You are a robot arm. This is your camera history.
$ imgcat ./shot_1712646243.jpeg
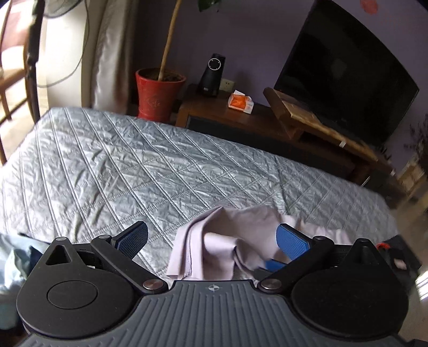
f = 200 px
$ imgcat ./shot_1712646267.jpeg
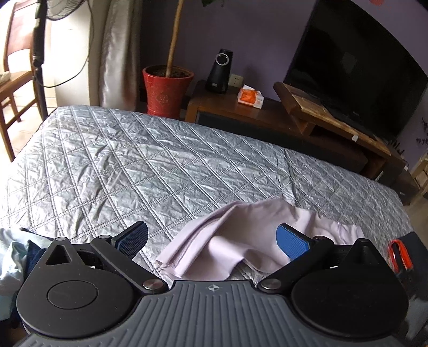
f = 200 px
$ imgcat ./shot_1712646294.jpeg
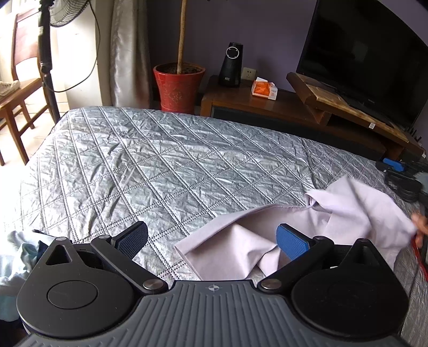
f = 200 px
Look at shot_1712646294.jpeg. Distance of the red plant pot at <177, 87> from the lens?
Roughly 32.6 in.

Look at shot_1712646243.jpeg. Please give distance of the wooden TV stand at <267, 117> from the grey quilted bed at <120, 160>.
Roughly 37.8 in.

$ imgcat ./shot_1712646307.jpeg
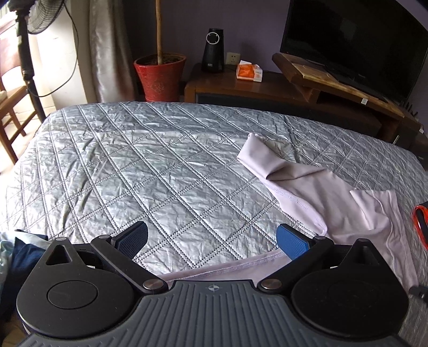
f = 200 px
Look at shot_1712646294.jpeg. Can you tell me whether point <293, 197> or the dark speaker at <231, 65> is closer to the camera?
Point <293, 197>.

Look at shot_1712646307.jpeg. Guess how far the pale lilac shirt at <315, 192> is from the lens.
Roughly 12.8 in.

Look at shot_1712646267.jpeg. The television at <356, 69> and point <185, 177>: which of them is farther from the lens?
The television at <356, 69>.

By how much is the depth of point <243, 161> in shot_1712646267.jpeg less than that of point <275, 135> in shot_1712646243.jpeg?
21.2 in.

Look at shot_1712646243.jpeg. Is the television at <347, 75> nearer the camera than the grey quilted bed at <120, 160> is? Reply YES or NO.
NO.

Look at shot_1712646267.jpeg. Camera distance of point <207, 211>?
Roughly 13.5 in.

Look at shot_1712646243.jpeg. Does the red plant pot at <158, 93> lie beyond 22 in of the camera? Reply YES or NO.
YES.

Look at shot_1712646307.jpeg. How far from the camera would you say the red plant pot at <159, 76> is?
Roughly 31.0 in.

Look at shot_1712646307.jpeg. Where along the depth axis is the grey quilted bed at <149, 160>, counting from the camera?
Roughly 13.5 in.

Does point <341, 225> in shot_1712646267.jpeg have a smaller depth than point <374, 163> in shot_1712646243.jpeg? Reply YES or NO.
YES.

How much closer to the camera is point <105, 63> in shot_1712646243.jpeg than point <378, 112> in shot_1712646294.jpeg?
5.0 in.

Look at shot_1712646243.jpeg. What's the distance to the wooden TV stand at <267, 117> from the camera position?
Roughly 44.2 in.

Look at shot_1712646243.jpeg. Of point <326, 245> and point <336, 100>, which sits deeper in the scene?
Point <336, 100>.

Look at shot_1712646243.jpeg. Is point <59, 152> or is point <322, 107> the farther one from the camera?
Point <322, 107>.

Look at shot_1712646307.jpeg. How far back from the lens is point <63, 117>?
Roughly 16.6 in.

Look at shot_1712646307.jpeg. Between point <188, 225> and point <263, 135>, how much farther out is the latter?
Roughly 5.3 in.

